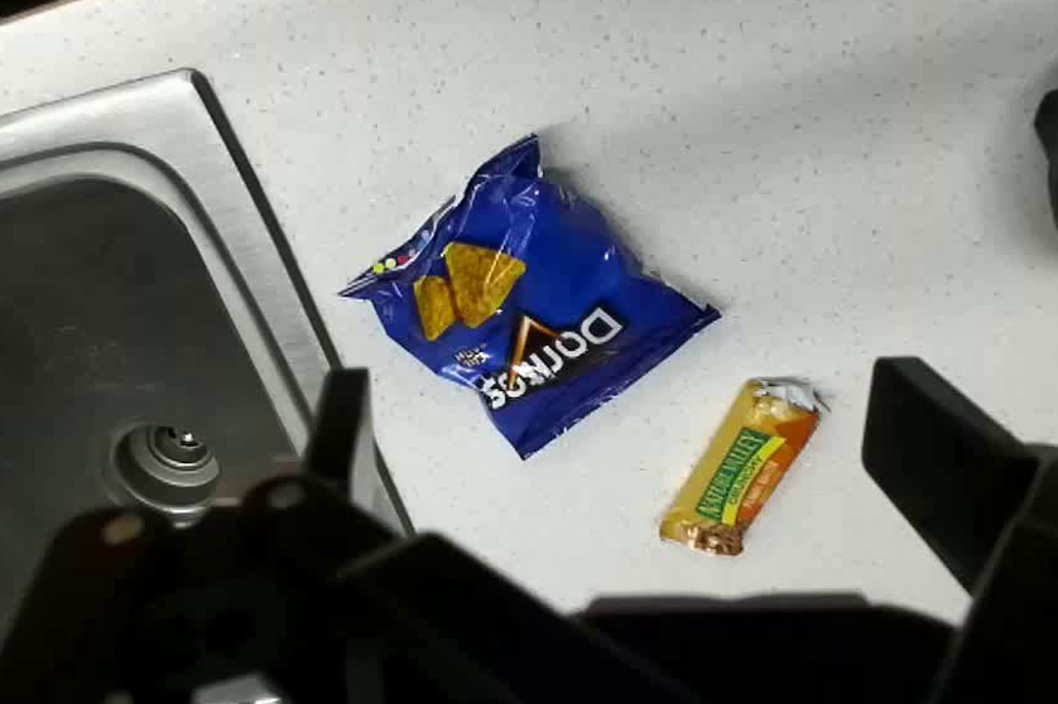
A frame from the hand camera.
Measured across, the yellow packet comes to 4.4 centimetres.
In this image, the depth of the yellow packet is roughly 51.3 centimetres.
